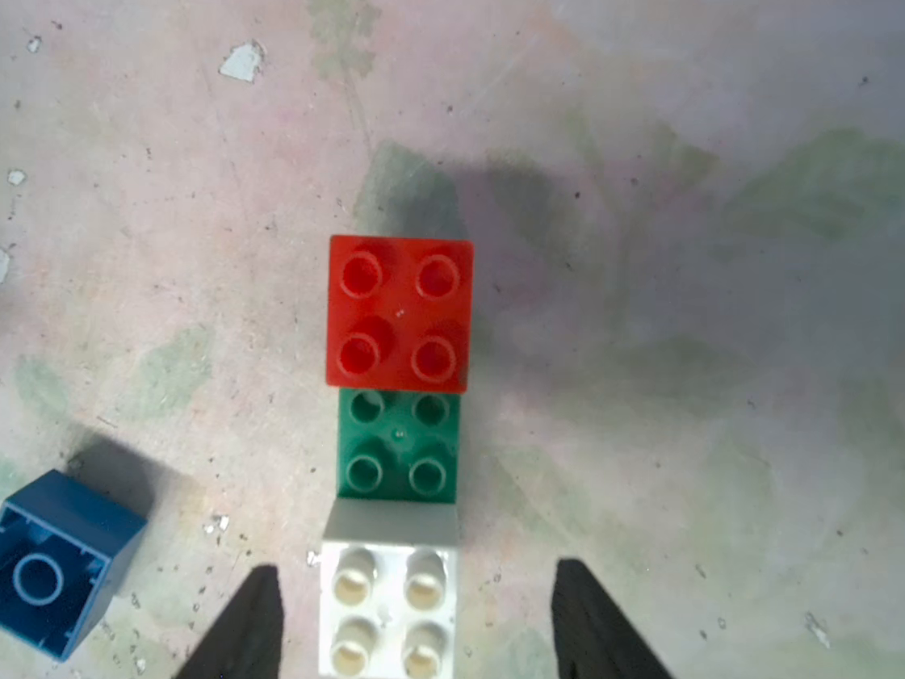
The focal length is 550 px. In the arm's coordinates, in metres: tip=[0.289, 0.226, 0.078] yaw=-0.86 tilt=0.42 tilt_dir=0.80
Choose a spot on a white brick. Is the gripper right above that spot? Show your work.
White brick: pixel (391, 612)
Where the gripper would land: (410, 480)
Gap right in the picture ~ -0.003 m
Gap up in the picture ~ -0.021 m
Picture right, in the arm's axes = (cos(yaw), sin(yaw)) = (cos(-0.86), sin(-0.86)) = (0.652, -0.758)
Picture up, in the arm's axes = (-sin(yaw), cos(yaw)) = (0.758, 0.652)
Move = gap right * picture right + gap up * picture up = -0.003 * (0.652, -0.758) + (-0.021) * (0.758, 0.652) = (-0.018, -0.011) m
New position = tip + move = (0.289, 0.226) + (-0.018, -0.011) = (0.271, 0.215) m
Distance to move = sqrt((-0.018)**2 + (-0.011)**2) = 0.021 m
Lined up (within 0.02 m)? 0.021 >= 0.02, so no
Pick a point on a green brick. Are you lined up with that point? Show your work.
Green brick: pixel (397, 444)
Where the gripper would land: (410, 480)
Gap right in the picture ~ -0.003 m
Gap up in the picture ~ 0.008 m
Picture right, in the arm's axes = (cos(yaw), sin(yaw)) = (cos(-0.86), sin(-0.86)) = (0.652, -0.758)
Picture up, in the arm's axes = (-sin(yaw), cos(yaw)) = (0.758, 0.652)
Move = gap right * picture right + gap up * picture up = -0.003 * (0.652, -0.758) + 0.008 * (0.758, 0.652) = (0.004, 0.007) m
New position = tip + move = (0.289, 0.226) + (0.004, 0.007) = (0.293, 0.233) m
Distance to move = sqrt(0.004**2 + 0.007**2) = 0.008 m
Lined up (within 0.02 m)? 0.008 < 0.02, so yes
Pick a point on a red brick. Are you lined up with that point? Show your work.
Red brick: pixel (400, 314)
Where the gripper would land: (410, 480)
Gap right in the picture ~ -0.002 m
Gap up in the picture ~ 0.040 m
Picture right, in the arm's axes = (cos(yaw), sin(yaw)) = (cos(-0.86), sin(-0.86)) = (0.652, -0.758)
Picture up, in the arm's axes = (-sin(yaw), cos(yaw)) = (0.758, 0.652)
Move = gap right * picture right + gap up * picture up = -0.002 * (0.652, -0.758) + 0.040 * (0.758, 0.652) = (0.029, 0.028) m
New position = tip + move = (0.289, 0.226) + (0.029, 0.028) = (0.318, 0.254) m
Distance to move = sqrt(0.029**2 + 0.028**2) = 0.040 m
Lined up (within 0.02 m)? 0.040 >= 0.02, so no
